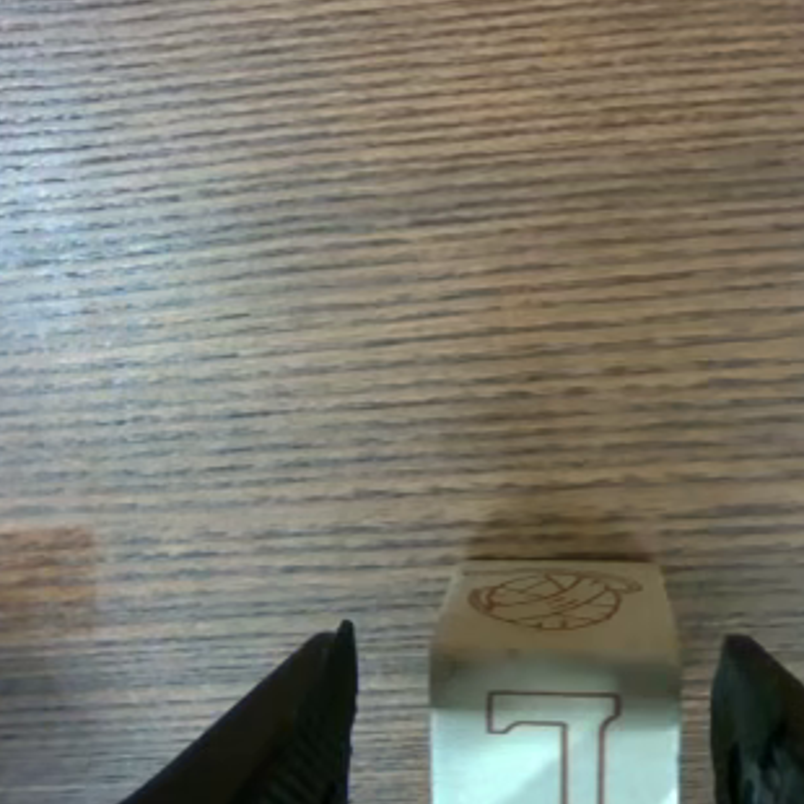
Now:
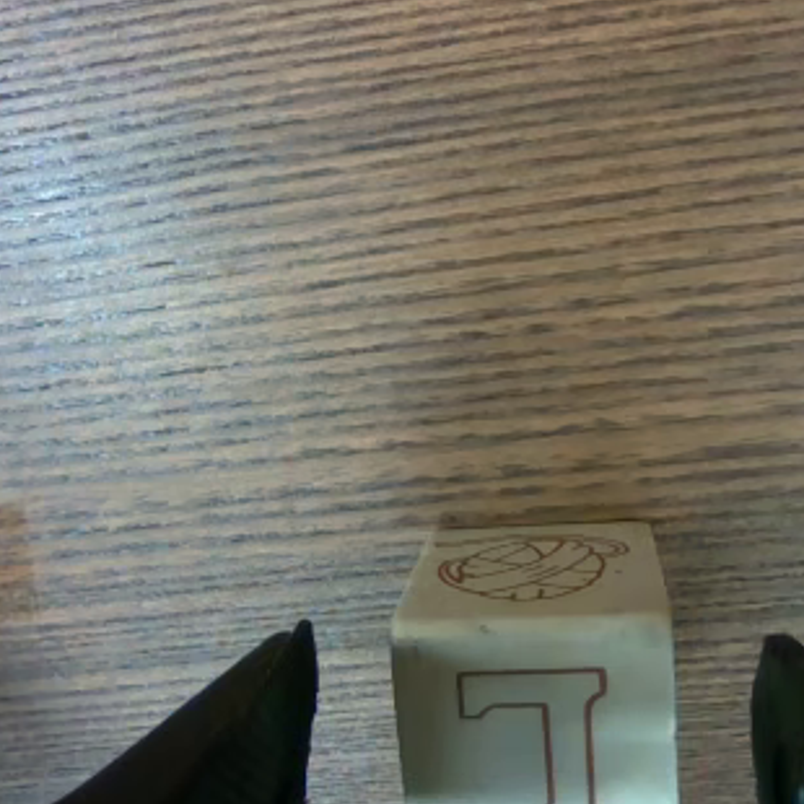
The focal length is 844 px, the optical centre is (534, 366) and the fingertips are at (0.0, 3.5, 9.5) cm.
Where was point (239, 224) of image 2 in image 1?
[311, 284]
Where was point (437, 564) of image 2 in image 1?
[467, 591]
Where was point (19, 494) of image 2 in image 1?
[89, 518]
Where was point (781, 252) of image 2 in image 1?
[798, 334]
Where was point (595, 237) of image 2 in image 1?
[632, 312]
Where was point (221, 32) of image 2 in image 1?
[305, 113]
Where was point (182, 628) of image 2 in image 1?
[233, 649]
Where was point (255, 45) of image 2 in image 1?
[335, 126]
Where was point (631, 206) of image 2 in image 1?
[666, 286]
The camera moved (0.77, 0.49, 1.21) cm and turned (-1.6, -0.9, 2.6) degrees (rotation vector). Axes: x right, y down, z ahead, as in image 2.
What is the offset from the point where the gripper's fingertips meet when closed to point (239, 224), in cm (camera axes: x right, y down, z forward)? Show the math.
In image 1: (311, 284)
Lens distortion: small
Corrected for the turn = (311, 284) rotated by (1.6, 0.9, -2.6) degrees = (320, 270)
Shift in x = 320 − 239 = 81 px
Pixels from centre = 320 − 534 = -214 px
Depth = (focal length × move right − pixels from centre × move ahead) ÷ shift = (844 × 0.77 − (-214) × 1.21) ÷ 81 = (649.88 − (-258.94)) ÷ 81 = 908.82 ÷ 81 = 11.2 cm
Right of the camera = (x − centre x) × depth ÷ focal length = (239 − 534) × 11.2 ÷ 844 = -3.9 cm
Down from the camera = (y − centre y) × depth ÷ focal length = (224 − 366) × 11.2 ÷ 844 = -1.9 cm
Offset = (right, down, depth) − fingertips = (-3.9, -1.9, 11.2) − (0.0, 3.5, 9.5) = (-3.9, -5.4, 1.7) cm
Between the fingers? no
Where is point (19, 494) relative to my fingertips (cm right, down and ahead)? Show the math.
In image 1: (89, 518)
Lens distortion: small
Corrected for the turn = (89, 518) rotated by (1.6, 0.9, -2.6) degrees = (115, 512)
Shift in x = 115 − 19 = 96 px
Pixels from centre = 115 − 534 = -419 px
Depth = (focal length × move right − pixels from centre × move ahead) ÷ shift = (844 × 0.77 − (-419) × 1.21) ÷ 96 = (649.88 − (-506.99)) ÷ 96 = 1156.87 ÷ 96 = 12.1 cm
Right of the camera = (x − centre x) × depth ÷ focal length = (19 − 534) × 12.1 ÷ 844 = -7.4 cm
Down from the camera = (y − centre y) × depth ÷ focal length = (494 − 366) × 12.1 ÷ 844 = 1.8 cm
Offset = (right, down, depth) − fingertips = (-7.4, 1.8, 12.1) − (0.0, 3.5, 9.5) = (-7.4, -1.7, 2.6) cm
Between the fingers? no
